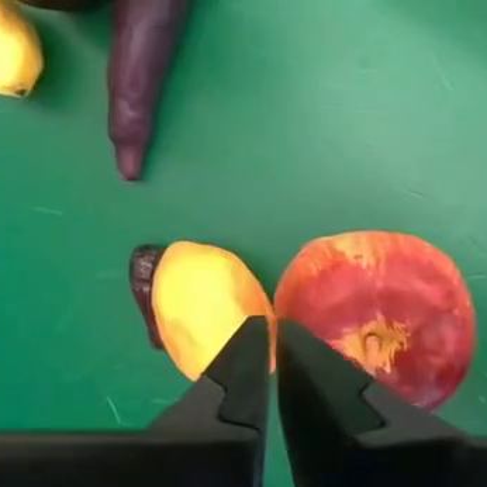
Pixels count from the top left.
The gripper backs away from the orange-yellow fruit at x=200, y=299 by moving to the right.
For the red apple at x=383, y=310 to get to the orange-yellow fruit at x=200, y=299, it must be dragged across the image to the left.
